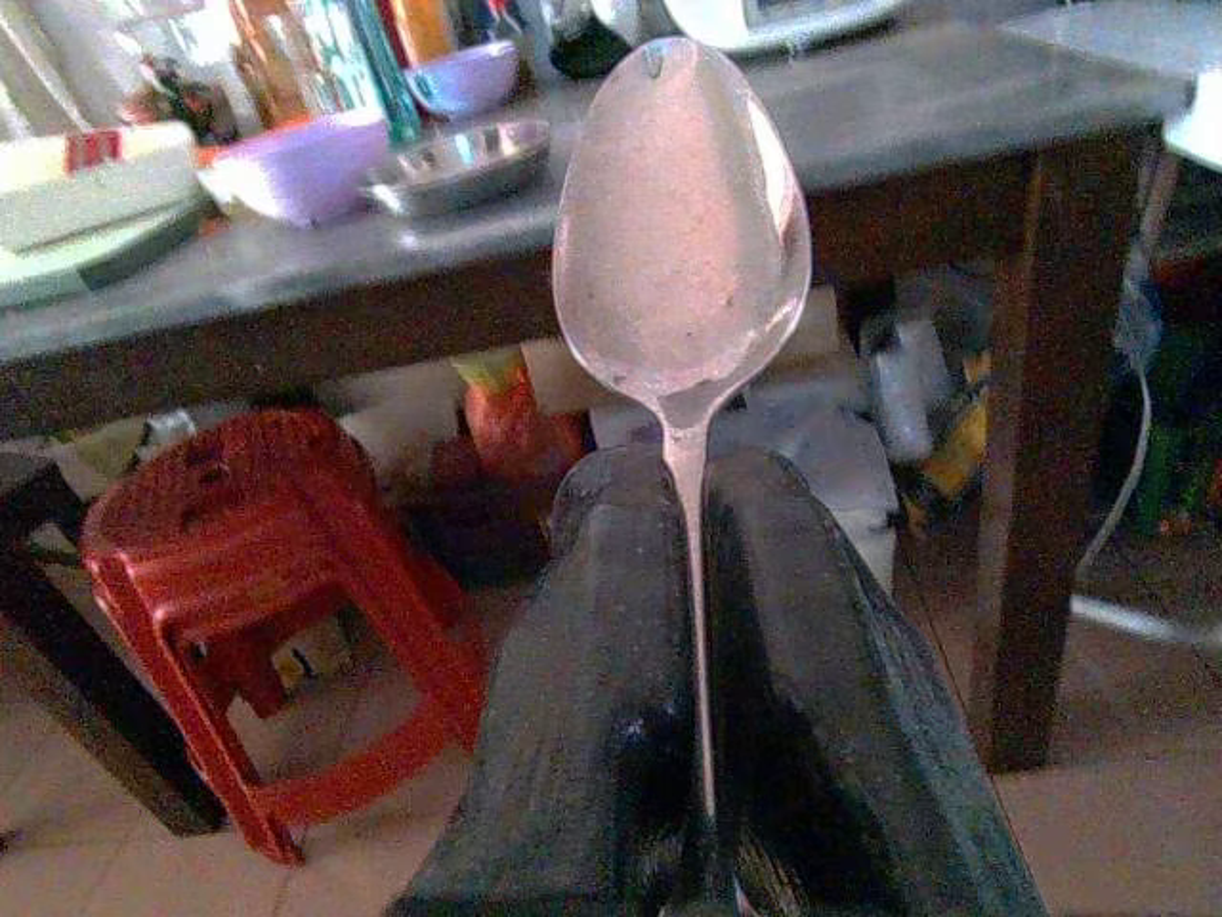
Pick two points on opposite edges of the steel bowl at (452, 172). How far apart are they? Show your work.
True span: about 13.4 cm
Edges: (371, 196), (549, 144)
Apparent span = sqrt((549 - 371)^2 + (196 - 144)^2) = 185 px
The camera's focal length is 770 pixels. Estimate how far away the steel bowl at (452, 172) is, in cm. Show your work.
Depth = focal length * true span / apparent span = 770 * 13.4 / 185 = 55.8 cm
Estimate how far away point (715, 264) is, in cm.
11.7
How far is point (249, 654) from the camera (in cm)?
108.8
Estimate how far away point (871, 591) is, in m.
0.07
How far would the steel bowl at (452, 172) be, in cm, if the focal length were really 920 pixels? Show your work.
Depth = focal length * true span / apparent span = 920 * 13.4 / 185 = 66.6 cm
